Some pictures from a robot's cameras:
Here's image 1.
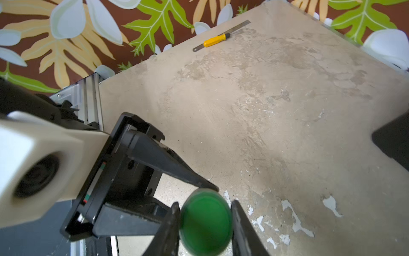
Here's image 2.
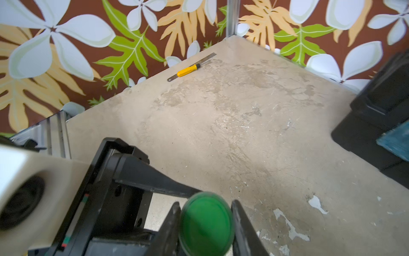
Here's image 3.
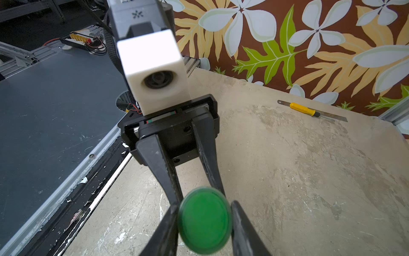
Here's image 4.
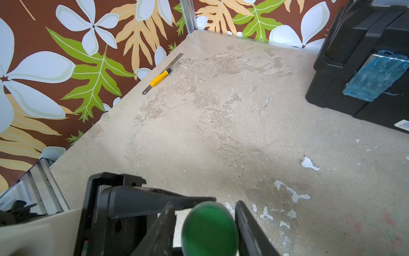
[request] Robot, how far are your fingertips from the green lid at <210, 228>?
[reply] 1.4 cm
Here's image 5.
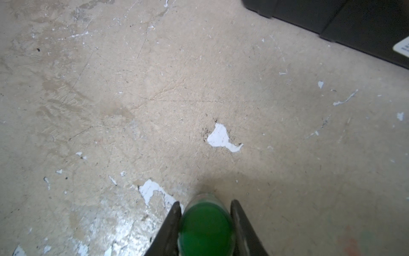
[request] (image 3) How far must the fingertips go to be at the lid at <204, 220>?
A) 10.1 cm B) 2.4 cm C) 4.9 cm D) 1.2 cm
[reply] D) 1.2 cm
